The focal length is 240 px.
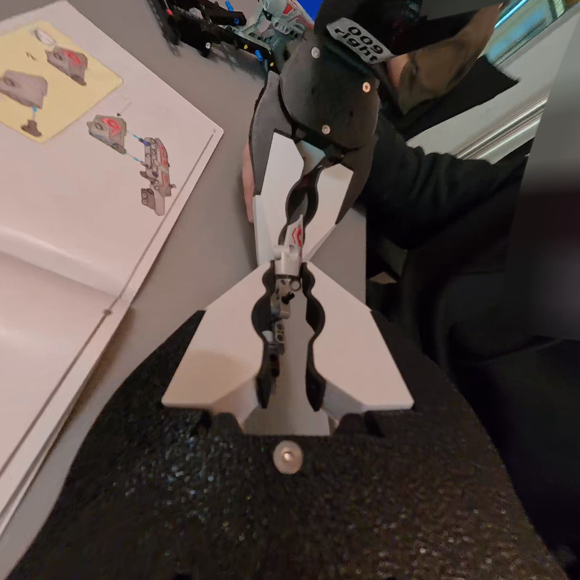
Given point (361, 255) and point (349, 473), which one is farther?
point (361, 255)

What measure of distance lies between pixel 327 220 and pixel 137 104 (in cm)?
17.0

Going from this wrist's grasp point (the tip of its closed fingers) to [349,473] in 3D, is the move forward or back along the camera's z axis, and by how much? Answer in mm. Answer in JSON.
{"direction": "back", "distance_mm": 105}

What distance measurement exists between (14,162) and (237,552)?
187mm

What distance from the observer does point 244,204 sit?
8.82 inches

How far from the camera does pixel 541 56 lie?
2662mm

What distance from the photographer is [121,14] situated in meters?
0.206

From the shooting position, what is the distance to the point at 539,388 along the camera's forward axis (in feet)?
0.722

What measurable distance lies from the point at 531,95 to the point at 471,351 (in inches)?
174.51

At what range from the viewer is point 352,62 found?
0.525ft

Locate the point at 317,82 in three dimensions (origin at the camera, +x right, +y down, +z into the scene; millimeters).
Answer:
(18, -133, 156)

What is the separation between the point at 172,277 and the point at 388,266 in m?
0.420

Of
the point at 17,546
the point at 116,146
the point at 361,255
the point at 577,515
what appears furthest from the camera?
the point at 361,255

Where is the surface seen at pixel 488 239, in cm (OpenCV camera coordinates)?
(24.3, -6.2, 29.8)

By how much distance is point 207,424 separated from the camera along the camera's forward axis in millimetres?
62

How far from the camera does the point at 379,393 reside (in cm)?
6.7

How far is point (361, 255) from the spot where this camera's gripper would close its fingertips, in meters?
0.214

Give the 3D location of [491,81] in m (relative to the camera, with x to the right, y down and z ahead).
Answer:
(0.743, -0.769, 0.897)

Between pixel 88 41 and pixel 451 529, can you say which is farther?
pixel 88 41

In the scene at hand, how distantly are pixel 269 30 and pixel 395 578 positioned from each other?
43.2 centimetres

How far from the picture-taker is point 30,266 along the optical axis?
10.9cm

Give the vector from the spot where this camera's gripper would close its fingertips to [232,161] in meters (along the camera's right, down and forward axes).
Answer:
(-0.055, -0.109, 0.081)

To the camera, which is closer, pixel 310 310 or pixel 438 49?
pixel 310 310

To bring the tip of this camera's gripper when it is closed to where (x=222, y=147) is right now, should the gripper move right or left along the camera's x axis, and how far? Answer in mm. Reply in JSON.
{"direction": "left", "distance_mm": 64}

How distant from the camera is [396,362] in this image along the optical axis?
75 millimetres

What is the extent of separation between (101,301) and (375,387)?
0.406 feet

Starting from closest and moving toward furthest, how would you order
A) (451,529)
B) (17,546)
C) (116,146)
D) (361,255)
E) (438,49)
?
(451,529), (17,546), (116,146), (361,255), (438,49)
